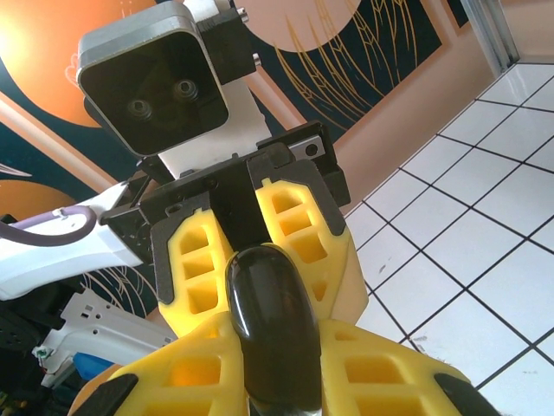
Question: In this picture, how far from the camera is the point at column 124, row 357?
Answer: 42cm

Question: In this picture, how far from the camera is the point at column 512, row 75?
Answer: 66cm

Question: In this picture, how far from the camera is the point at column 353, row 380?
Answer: 7cm

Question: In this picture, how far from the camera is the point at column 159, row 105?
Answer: 12cm

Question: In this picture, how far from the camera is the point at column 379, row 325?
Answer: 50cm

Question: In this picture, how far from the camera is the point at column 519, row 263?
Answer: 42cm

